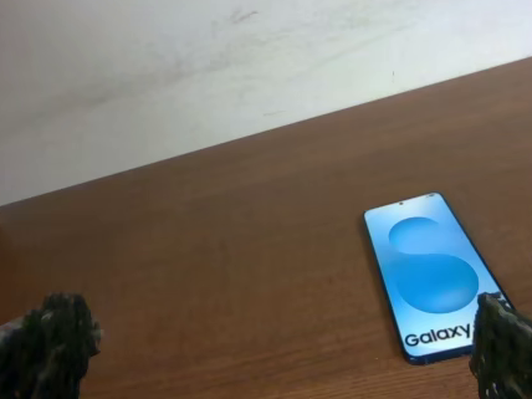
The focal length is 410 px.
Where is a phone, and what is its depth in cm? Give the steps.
Position in the image: (436, 275)
Edge pixels: (385, 291), (484, 262)
Span in pixels = sqrt((484 - 385)^2 + (291 - 262)^2) = 103 px
Actual span: about 7.5 cm
Distance = focal length * actual span / span in pixels = 410 * 7.5 / 103 = 29.9 cm
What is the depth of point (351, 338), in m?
0.283
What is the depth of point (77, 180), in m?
0.675
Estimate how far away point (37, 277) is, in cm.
46.5
